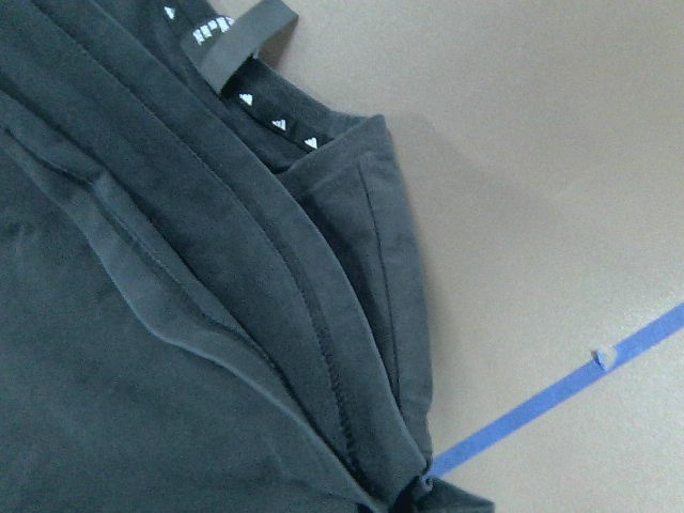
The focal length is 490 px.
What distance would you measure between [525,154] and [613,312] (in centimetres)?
9.2

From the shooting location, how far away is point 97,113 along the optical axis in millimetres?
262

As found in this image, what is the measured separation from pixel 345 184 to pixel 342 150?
0.018 metres

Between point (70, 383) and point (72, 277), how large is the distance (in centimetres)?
5.6

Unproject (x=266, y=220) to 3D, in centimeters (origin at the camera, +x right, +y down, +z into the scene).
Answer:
(-4.0, -1.8, 25.7)

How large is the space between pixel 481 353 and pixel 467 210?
7.7 centimetres

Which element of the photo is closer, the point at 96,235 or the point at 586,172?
the point at 586,172

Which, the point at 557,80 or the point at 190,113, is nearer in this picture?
the point at 557,80

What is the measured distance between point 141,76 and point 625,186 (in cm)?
25.3

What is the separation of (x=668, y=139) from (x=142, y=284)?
27.0cm

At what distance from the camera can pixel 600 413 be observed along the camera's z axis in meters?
0.259

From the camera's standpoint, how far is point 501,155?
0.246 m

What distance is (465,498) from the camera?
19.0 centimetres

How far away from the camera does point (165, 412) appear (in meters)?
0.254

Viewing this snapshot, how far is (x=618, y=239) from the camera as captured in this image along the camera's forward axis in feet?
0.803

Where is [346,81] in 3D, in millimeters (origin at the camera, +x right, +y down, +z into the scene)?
(2, -87, 249)

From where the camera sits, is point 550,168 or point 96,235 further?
point 96,235

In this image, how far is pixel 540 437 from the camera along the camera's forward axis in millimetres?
266

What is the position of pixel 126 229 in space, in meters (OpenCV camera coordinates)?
(-0.114, -0.014, 0.261)

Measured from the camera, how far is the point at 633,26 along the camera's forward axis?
229mm

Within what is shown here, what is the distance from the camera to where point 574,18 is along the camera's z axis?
9.12 inches
